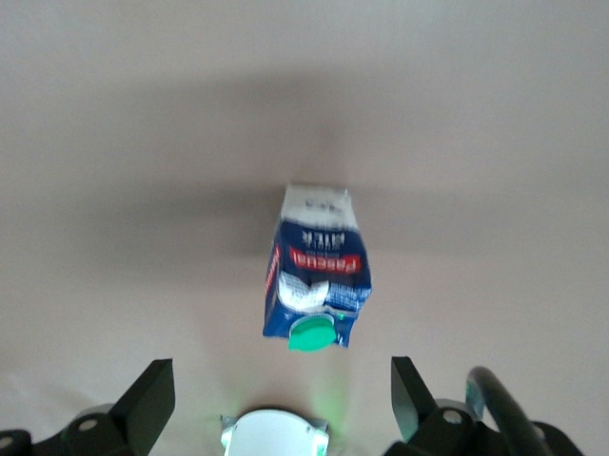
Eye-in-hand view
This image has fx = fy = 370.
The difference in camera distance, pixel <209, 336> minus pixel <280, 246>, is 25cm.
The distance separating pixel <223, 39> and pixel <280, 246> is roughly 22cm.
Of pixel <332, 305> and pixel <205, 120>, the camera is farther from pixel <205, 120>.
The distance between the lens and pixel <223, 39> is 36cm.
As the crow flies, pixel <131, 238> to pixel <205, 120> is 19cm.
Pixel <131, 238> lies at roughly 48cm from the camera.
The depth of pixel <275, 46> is 36cm.
